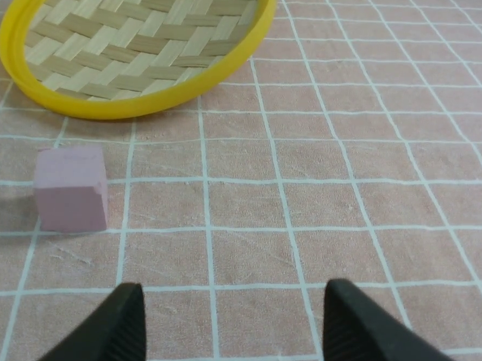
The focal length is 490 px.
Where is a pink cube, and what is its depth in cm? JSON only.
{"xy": [69, 172], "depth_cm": 26.4}
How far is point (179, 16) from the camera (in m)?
0.412
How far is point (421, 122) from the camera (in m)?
0.374
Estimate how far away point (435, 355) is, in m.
0.082
